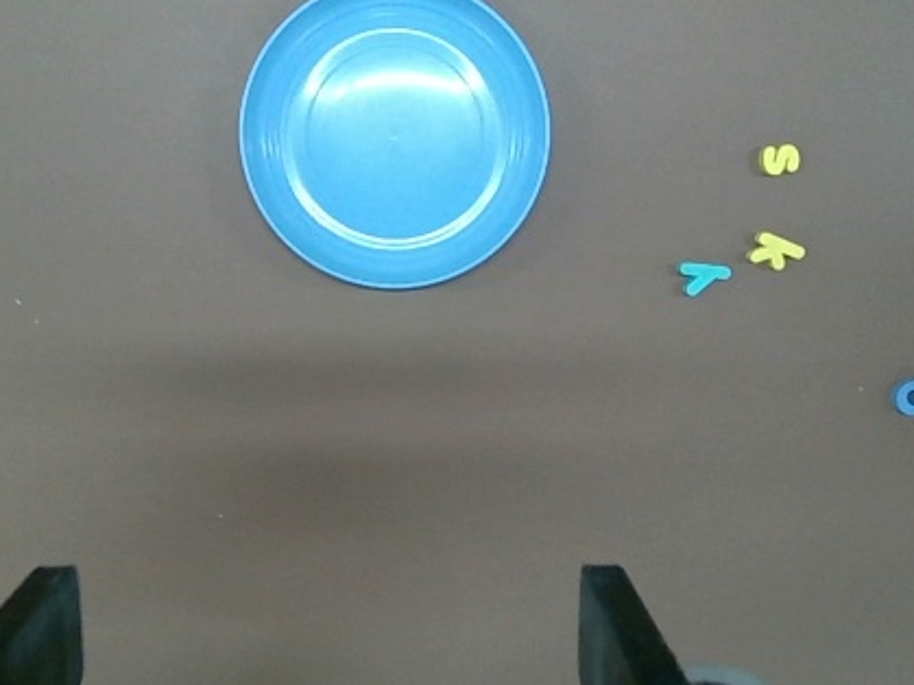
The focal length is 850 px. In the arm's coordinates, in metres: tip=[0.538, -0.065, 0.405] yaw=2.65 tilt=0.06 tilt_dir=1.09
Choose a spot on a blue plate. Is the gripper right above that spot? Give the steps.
Blue plate: at (395, 107)
Where the gripper would land: (370, 274)
Error right in the picture ≈ 0.018 m
Error up in the picture ≈ 0.107 m
Picture right, in the arm's axes = (cos(yaw), sin(yaw)) = (cos(2.65), sin(2.65)) = (-0.882, 0.472)
Picture up, in the arm's axes = (-sin(yaw), cos(yaw)) = (-0.472, -0.882)
Move = error right · picture right + error up · picture up = 0.018 · (-0.882, 0.472) + 0.107 · (-0.472, -0.882) = (-0.066, -0.086) m
Goal = tip + move = (0.538, -0.065) + (-0.066, -0.086) = (0.472, -0.151) m
Length of the move = √((-0.066)² + (-0.086)²) = 0.108 m
Lined up (within 0.02 m)? 0.108 ≥ 0.02, so no
